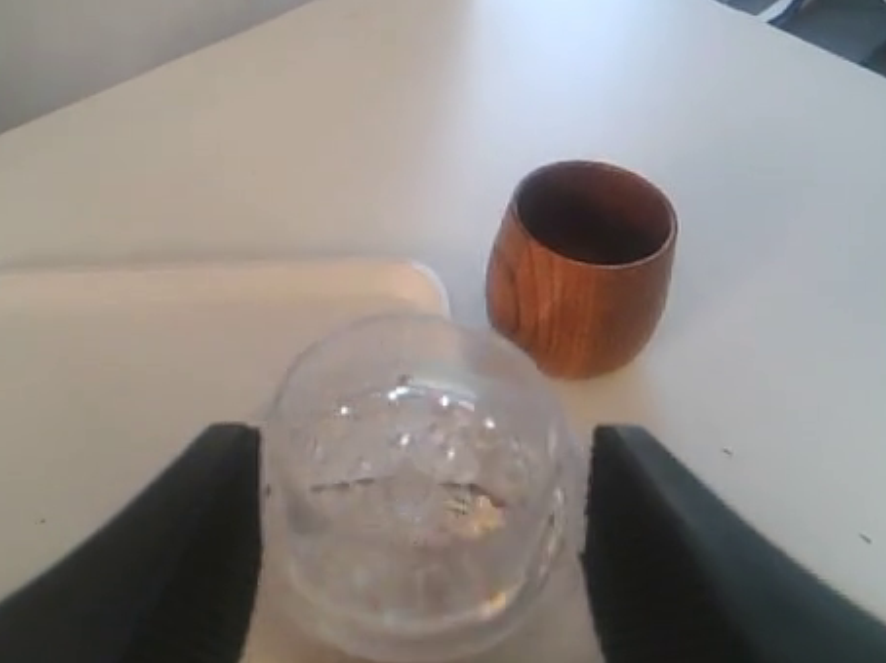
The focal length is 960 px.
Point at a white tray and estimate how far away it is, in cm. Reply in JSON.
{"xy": [28, 400], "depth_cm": 39.4}
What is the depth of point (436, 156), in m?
0.533
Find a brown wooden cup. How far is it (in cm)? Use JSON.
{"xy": [578, 275], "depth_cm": 36.5}
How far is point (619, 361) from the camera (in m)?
0.404
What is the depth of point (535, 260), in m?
0.371
